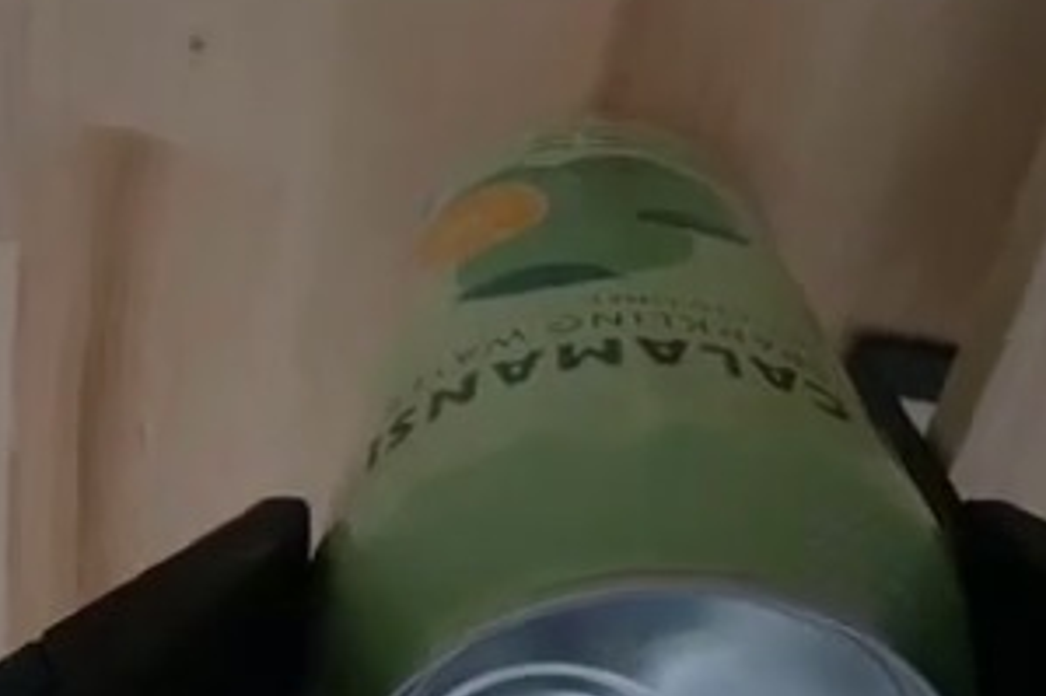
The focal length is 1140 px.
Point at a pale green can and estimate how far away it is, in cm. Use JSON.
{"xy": [631, 564], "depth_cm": 8.4}
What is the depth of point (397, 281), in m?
0.202
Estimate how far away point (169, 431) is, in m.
0.215
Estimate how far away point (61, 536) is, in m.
0.226
